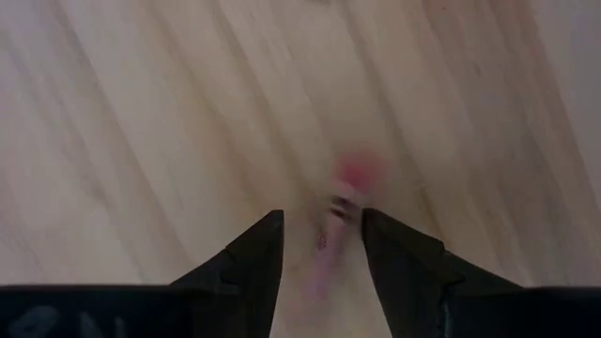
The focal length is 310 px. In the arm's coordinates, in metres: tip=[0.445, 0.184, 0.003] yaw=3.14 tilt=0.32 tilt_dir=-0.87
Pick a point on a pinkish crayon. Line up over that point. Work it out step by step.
Pinkish crayon: at (349, 178)
Where the gripper would land: (330, 224)
Error right in the image ≈ 0.006 m
Error up in the image ≈ 0.017 m
Image right, in the arm's axes = (cos(yaw), sin(yaw)) = (cos(3.14), sin(3.14)) = (-1.000, 0.002)
Image up, in the arm's axes = (-sin(yaw), cos(yaw)) = (-0.002, -1.000)
Move = error right · image right + error up · image up = 0.006 · (-1.000, 0.002) + 0.017 · (-0.002, -1.000) = (-0.006, -0.017) m
Target = tip + move = (0.445, 0.184) + (-0.006, -0.017) = (0.439, 0.167) m
Length of the move = √((-0.006)² + (-0.017)²) = 0.018 m
Already lined up (within 0.02 m)? 0.018 < 0.02, so yes
